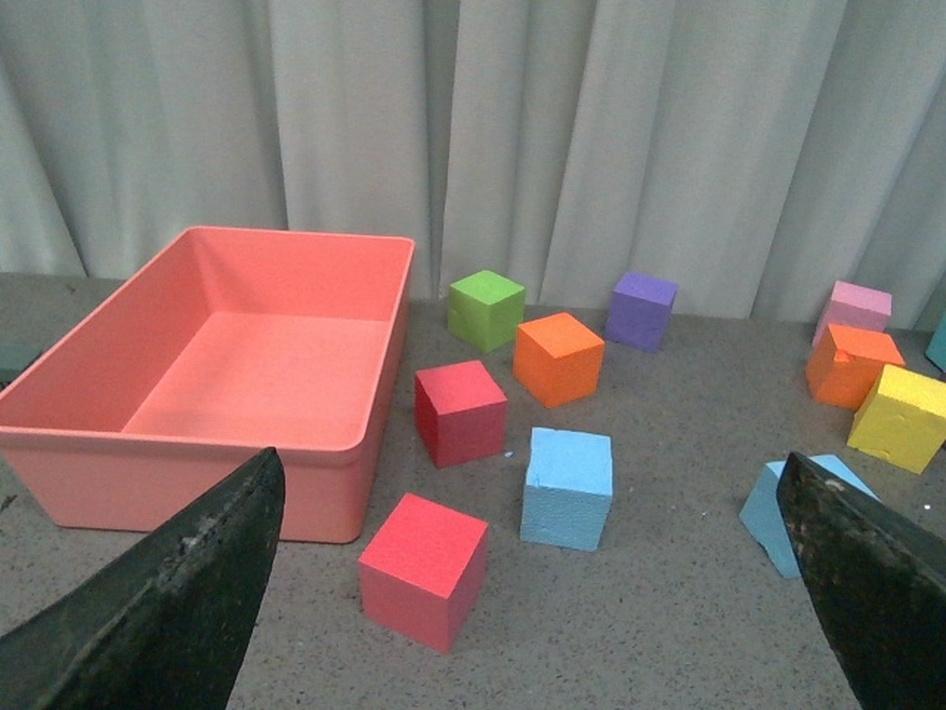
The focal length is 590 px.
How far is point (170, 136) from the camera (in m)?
0.646
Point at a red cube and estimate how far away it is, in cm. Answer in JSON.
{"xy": [458, 400], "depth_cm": 47.5}
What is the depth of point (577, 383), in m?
0.576
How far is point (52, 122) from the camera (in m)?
0.675
